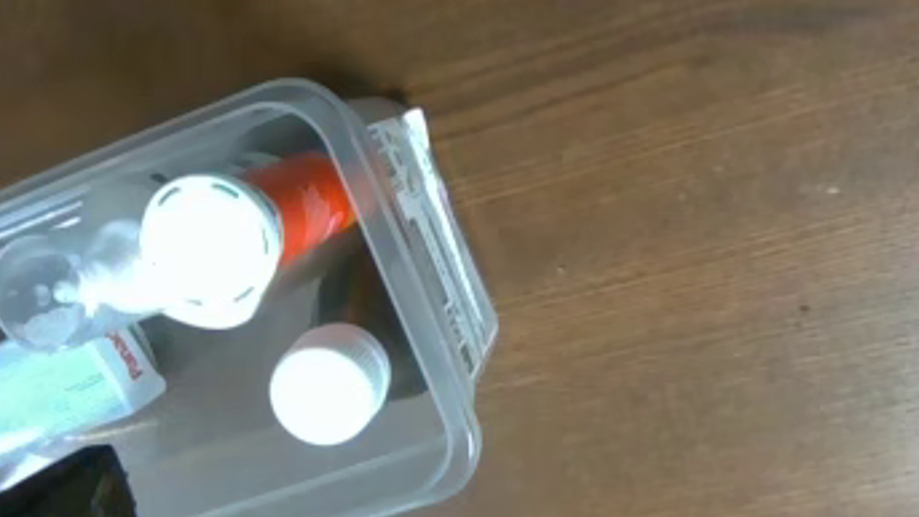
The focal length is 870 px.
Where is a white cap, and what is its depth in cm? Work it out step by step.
Position in the image: (333, 368)
Edge pixels: (287, 429), (376, 340)
Size in the image = √((376 − 287)² + (429 − 340)²) = 126 px
Actual size ≈ 3.4 cm
Distance = focal length × actual size / size in the image = 870 × 3.4 / 126 = 23.5 cm
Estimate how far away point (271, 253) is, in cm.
20.8
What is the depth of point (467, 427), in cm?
25.4
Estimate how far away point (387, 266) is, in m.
0.254
